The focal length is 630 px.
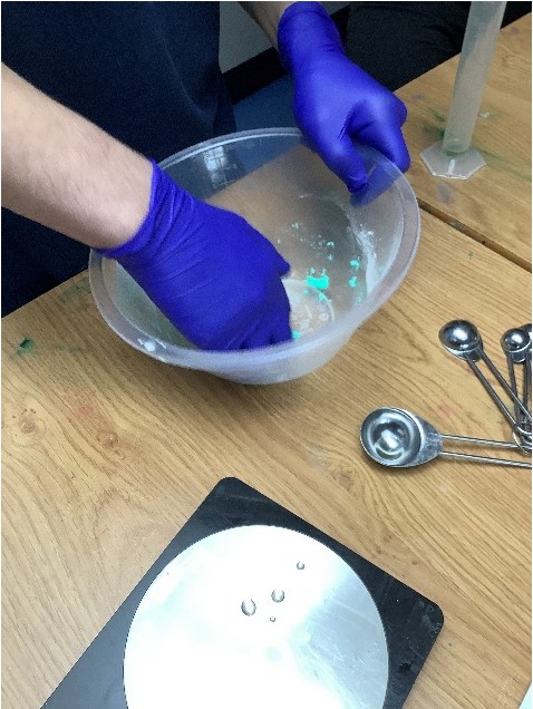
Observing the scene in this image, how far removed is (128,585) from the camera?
469 mm

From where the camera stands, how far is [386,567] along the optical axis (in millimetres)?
468

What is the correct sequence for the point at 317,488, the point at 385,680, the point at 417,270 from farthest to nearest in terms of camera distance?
1. the point at 417,270
2. the point at 317,488
3. the point at 385,680

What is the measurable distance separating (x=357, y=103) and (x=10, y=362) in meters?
0.41

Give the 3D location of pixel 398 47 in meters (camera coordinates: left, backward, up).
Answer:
(-0.26, -1.24, 0.60)

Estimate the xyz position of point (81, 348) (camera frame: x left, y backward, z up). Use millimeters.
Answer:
(174, -599, 6)

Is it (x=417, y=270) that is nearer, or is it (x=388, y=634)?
(x=388, y=634)

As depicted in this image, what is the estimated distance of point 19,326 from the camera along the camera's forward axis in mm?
611

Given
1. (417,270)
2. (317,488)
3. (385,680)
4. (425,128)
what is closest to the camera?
(385,680)

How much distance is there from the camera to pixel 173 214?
0.52 m

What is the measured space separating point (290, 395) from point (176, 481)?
124 millimetres

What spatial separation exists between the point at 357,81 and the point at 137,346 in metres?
0.35

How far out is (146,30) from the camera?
651mm

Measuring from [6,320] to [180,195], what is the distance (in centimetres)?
22

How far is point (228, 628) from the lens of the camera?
44cm

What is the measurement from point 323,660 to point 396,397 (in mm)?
223

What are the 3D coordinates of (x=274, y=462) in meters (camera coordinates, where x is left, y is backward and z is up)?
(-0.01, -0.52, -0.09)

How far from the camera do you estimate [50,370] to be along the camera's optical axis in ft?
1.92

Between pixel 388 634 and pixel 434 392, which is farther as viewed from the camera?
pixel 434 392

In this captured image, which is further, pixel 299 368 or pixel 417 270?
pixel 417 270

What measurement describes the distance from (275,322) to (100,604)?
27 cm

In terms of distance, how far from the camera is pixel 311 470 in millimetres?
518

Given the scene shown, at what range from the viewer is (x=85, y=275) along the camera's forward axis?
641 millimetres
